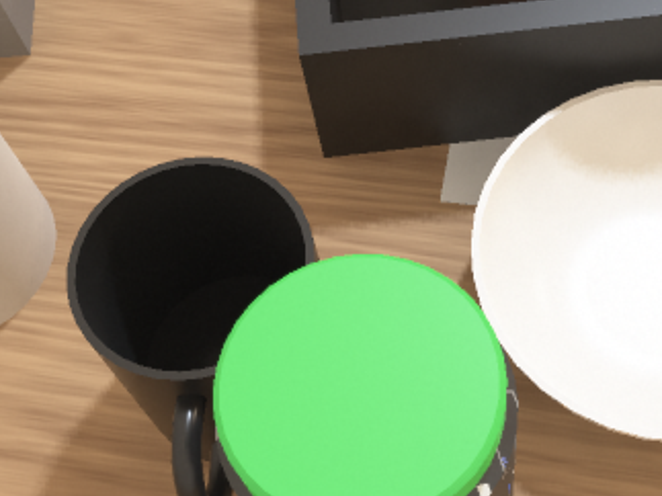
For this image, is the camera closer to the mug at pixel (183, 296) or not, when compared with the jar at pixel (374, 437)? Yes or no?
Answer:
No
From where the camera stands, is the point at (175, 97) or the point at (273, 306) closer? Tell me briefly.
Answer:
the point at (273, 306)
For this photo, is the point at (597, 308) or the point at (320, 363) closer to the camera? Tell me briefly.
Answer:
It looks like the point at (320, 363) is nearer.
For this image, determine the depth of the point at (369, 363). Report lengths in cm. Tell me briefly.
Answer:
31.2 cm or so.
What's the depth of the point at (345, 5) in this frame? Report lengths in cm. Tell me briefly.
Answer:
The depth is 55.8 cm.
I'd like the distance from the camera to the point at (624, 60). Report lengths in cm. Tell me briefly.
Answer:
Around 47.1 cm.
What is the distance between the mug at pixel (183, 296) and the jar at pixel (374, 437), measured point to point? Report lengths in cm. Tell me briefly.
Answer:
About 20.6 cm.
